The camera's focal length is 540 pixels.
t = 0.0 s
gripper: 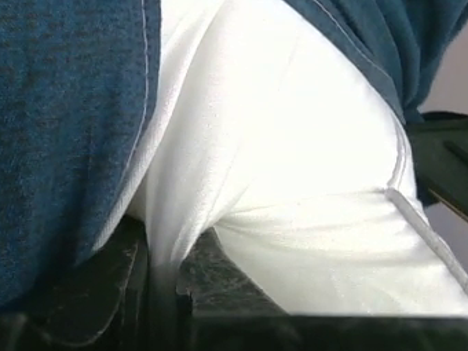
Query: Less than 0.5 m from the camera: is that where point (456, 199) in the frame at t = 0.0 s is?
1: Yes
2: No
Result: 1
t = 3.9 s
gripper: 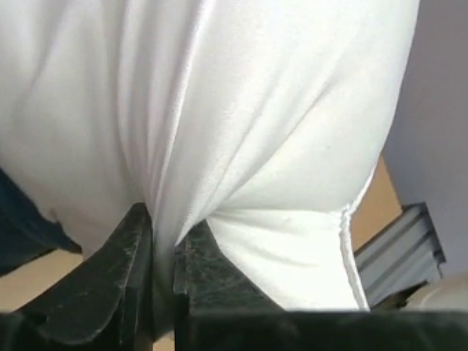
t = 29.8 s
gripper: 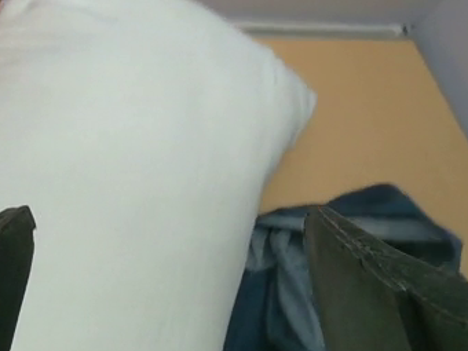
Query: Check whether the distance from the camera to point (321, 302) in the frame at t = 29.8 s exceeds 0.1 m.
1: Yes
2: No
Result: 1
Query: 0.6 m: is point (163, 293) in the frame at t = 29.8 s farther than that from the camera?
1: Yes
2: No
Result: 2
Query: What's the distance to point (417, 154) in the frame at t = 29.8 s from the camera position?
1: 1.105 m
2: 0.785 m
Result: 2
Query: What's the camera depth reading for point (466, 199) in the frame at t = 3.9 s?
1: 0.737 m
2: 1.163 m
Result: 1
